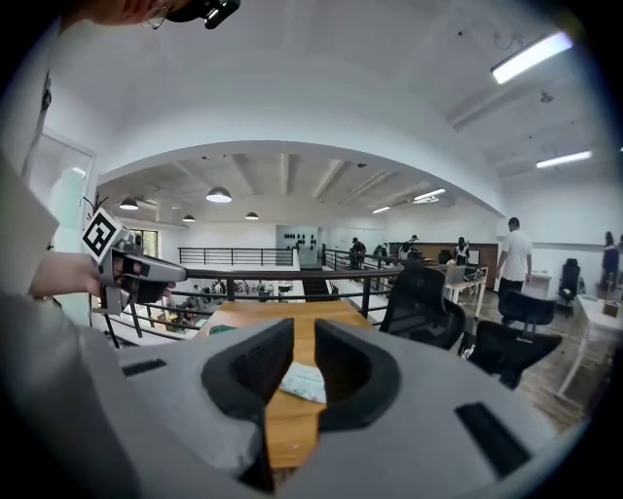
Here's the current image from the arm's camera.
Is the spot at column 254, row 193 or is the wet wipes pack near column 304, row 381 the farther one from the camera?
the spot at column 254, row 193
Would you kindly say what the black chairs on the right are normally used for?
They are normally used for sitting on, such as when working at a desk.
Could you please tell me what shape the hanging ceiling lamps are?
The hanging lamps are dome-shaped.
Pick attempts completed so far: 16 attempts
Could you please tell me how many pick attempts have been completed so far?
16 attempts
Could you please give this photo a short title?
Gripper view of an upstairs office
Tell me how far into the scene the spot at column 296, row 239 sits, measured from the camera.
about 637 cm
